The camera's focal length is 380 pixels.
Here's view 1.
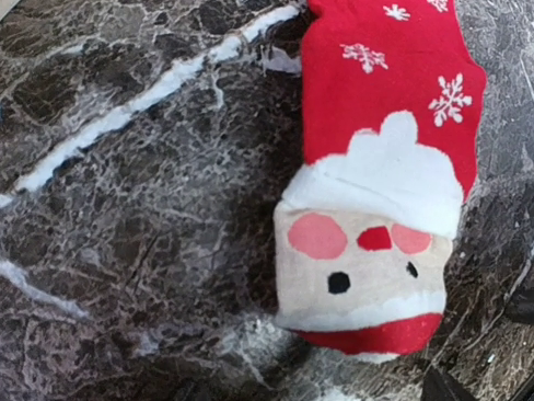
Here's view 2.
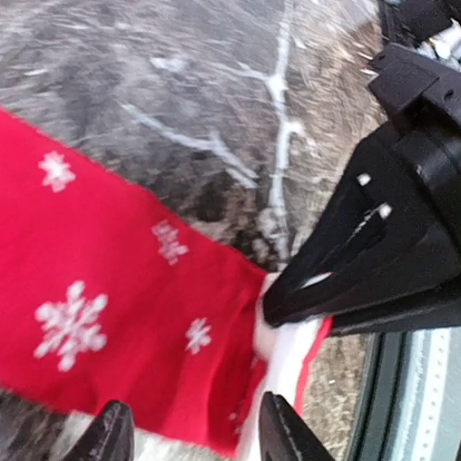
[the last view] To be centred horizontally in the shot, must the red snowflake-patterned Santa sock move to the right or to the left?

right

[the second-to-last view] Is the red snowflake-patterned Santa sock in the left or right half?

right

